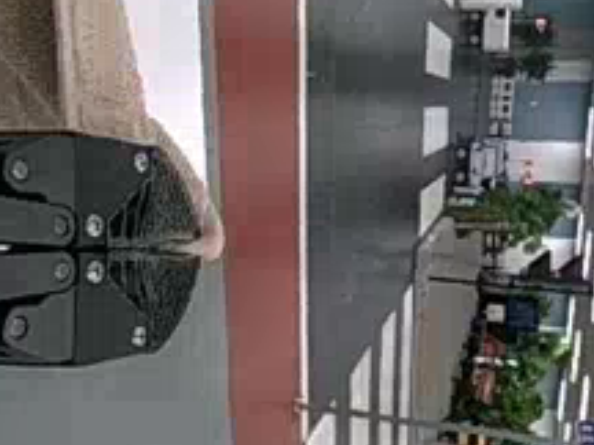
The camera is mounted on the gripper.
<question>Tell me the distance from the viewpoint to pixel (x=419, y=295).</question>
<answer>6818 mm</answer>
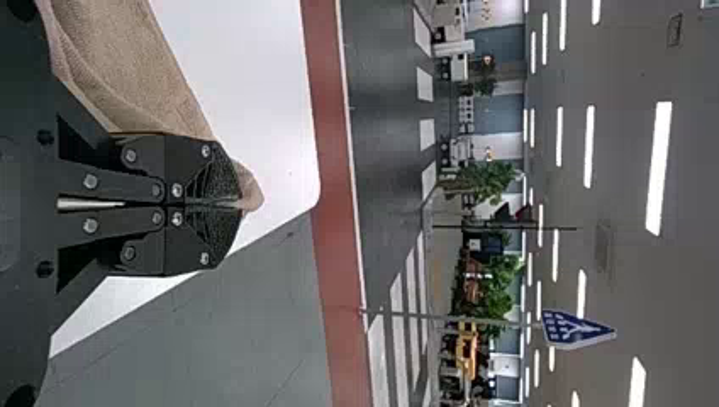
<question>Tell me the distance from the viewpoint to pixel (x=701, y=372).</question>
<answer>2850 mm</answer>
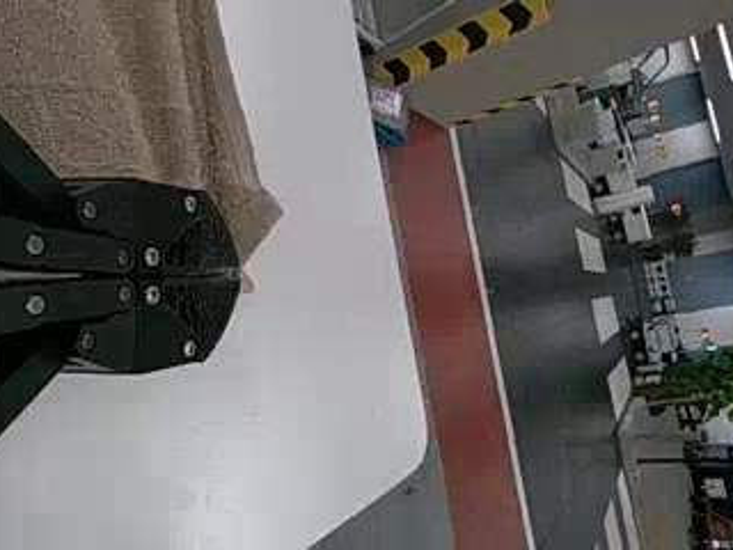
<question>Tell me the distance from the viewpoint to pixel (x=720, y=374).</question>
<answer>7388 mm</answer>
